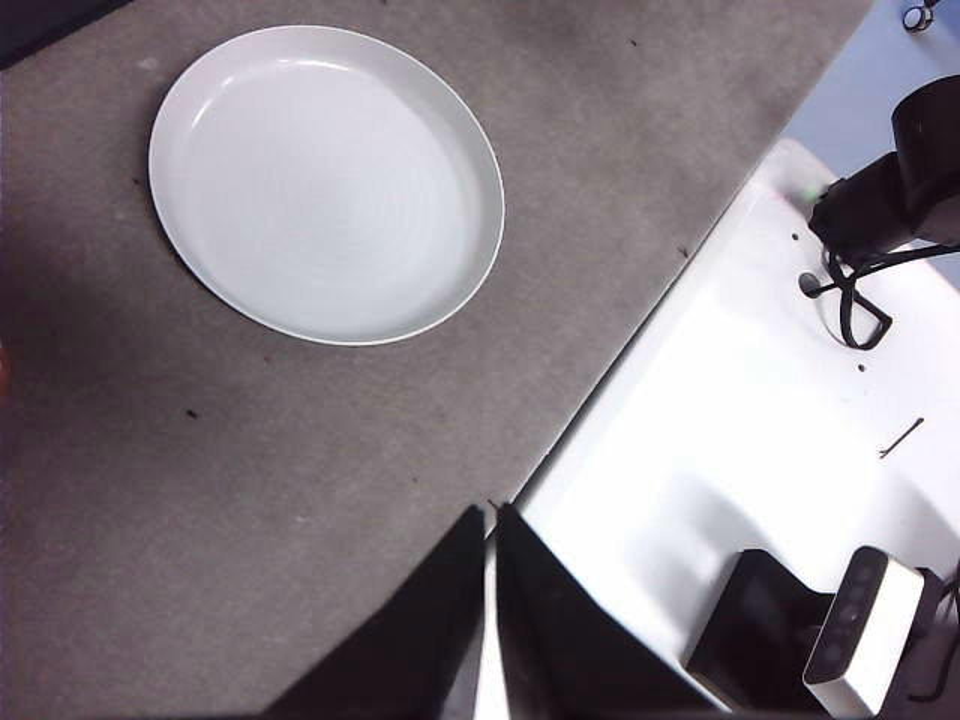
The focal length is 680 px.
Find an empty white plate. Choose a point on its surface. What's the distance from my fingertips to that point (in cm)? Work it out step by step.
Where the fingertips would meet: pixel (496, 524), depth ≈ 12.3 cm
Empty white plate: pixel (327, 180), depth ≈ 38.0 cm
Ahead = object depth - fingertip depth = 38.0 - 12.3 = 25.7 cm
Right of the fingertips ≈ -9.2 cm
Down from the fingertips ≈ -13.0 cm
Total distance = √(ahead² + right² + down²) = √(25.7² + (-9.2)² + (-13.0)²) = 30.2 cm
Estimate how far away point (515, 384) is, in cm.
39.3
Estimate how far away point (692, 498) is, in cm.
41.4
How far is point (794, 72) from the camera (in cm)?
55.7
